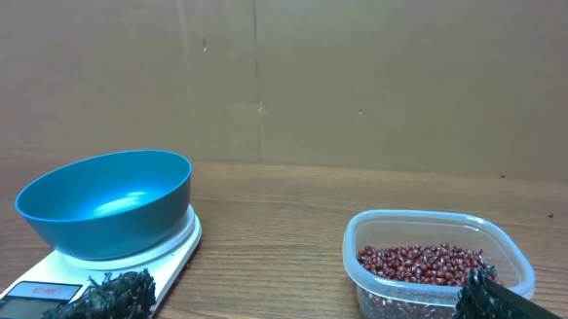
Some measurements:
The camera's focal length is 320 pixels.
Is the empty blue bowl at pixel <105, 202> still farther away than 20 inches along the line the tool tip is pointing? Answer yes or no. no
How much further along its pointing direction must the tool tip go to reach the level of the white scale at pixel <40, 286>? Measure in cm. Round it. approximately 16 centimetres
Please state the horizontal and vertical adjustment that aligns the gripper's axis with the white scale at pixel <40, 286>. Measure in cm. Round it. 27 centimetres left and 16 centimetres down
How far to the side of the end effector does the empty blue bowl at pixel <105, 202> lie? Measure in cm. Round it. 26 centimetres left
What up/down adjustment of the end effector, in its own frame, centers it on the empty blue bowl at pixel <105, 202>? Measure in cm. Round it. 13 centimetres down
